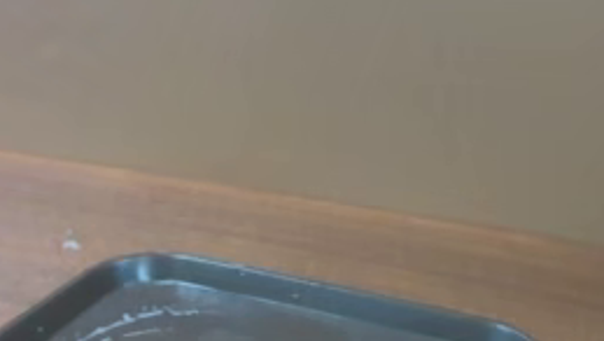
i need the depth for the spot at (383, 323)
[cm]

About 46.0 centimetres

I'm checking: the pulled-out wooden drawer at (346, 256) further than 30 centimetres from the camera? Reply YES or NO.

Pulled-out wooden drawer not visible

Where along the depth axis is the plain tan wall at (423, 3), counting from the camera? [cm]

About 56.7 centimetres

